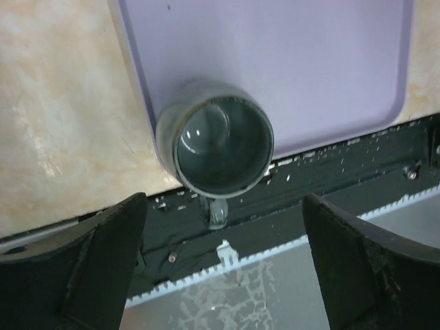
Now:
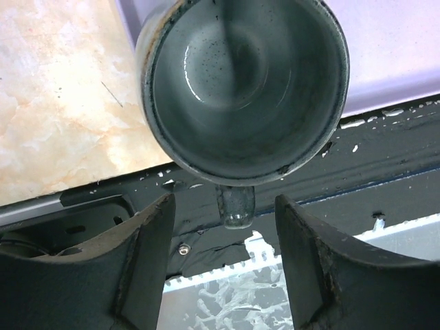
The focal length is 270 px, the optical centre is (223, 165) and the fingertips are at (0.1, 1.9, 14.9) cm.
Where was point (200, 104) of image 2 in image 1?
[189, 152]
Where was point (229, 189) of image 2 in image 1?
[213, 202]
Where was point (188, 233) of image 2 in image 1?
[175, 244]
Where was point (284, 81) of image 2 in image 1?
[240, 138]
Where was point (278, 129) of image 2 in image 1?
[238, 166]
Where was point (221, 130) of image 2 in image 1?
[203, 168]
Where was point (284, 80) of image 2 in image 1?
[240, 137]
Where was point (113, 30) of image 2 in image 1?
[133, 105]
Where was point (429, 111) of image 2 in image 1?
[330, 153]
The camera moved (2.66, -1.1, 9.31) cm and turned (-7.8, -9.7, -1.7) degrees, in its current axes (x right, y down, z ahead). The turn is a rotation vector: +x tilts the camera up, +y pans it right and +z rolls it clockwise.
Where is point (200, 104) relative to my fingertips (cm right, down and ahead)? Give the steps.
Same point in image 1: (189, 152)
Lens distortion: small
Without the rotation = (189, 152) rotated by (7.8, 9.7, 1.7) degrees = (236, 114)
Shift in x = 236 - 200 = 36 px
Pixels from centre = 236 - 223 = 13 px
Depth = (focal length × move right - pixels from centre × move ahead) / shift = (270 × 2.66 - 13 × 9.31) / 36 = (718.2 - 121.03) / 36 = 597.17 / 36 = 16.6 cm
Right of the camera = (x - centre x) × depth / focal length = (200 - 223) × 16.6 / 270 = -1.4 cm
Down from the camera = (y - centre y) × depth / focal length = (104 - 165) × 16.6 / 270 = -3.8 cm
From the fingertips = (right, down, depth) - fingertips = (-1.4, -3.8, 16.6) - (0.1, 1.9, 14.9) = (-1.5, -5.7, 1.7) cm
Between the fingers? no
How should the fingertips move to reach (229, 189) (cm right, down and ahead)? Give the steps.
Same point in image 1: (213, 202)
Lens distortion: small
Without the rotation = (213, 202) rotated by (7.8, 9.7, 1.7) degrees = (258, 165)
Shift in x = 258 - 229 = 29 px
Pixels from centre = 258 - 223 = 35 px
Depth = (focal length × move right - pixels from centre × move ahead) / shift = (270 × 2.66 - 35 × 9.31) / 29 = (718.2 - 325.85) / 29 = 392.35 / 29 = 13.5 cm
Right of the camera = (x - centre x) × depth / focal length = (229 - 223) × 13.5 / 270 = 0.3 cm
Down from the camera = (y - centre y) × depth / focal length = (189 - 165) × 13.5 / 270 = 1.2 cm
From the fingertips = (right, down, depth) - fingertips = (0.3, 1.2, 13.5) - (0.1, 1.9, 14.9) = (0.2, -0.7, -1.4) cm
Between the fingers? maybe
